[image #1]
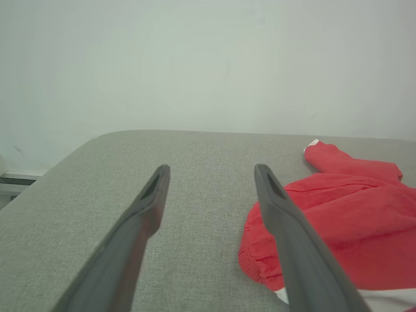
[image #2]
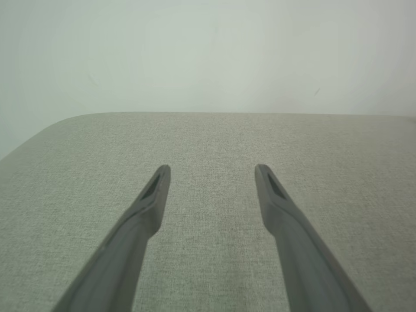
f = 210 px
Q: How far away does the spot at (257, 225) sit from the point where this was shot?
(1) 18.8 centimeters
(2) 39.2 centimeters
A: (1) 18.8 centimeters
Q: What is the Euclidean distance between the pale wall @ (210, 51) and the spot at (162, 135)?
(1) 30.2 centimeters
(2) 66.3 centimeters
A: (1) 30.2 centimeters
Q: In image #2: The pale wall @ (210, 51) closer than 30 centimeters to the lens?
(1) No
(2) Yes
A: (1) No
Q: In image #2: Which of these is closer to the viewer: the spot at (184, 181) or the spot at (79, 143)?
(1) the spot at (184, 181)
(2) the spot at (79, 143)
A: (1) the spot at (184, 181)
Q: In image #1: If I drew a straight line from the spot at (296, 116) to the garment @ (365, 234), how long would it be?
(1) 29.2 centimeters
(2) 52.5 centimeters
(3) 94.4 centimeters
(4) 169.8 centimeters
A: (2) 52.5 centimeters
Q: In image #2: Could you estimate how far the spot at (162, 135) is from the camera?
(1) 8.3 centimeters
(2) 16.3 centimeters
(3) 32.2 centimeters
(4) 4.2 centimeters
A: (3) 32.2 centimeters
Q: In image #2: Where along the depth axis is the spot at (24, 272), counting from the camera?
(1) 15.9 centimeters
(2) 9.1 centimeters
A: (1) 15.9 centimeters
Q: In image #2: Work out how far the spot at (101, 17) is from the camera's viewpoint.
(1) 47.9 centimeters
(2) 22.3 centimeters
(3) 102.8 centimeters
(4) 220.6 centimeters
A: (1) 47.9 centimeters
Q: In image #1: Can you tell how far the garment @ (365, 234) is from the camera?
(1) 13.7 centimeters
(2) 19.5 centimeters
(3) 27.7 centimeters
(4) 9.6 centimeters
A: (2) 19.5 centimeters
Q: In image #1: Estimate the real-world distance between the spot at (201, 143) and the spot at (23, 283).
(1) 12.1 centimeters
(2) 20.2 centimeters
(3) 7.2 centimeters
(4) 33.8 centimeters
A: (4) 33.8 centimeters
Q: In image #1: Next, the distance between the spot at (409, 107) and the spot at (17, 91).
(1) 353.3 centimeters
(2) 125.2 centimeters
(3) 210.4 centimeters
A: (2) 125.2 centimeters
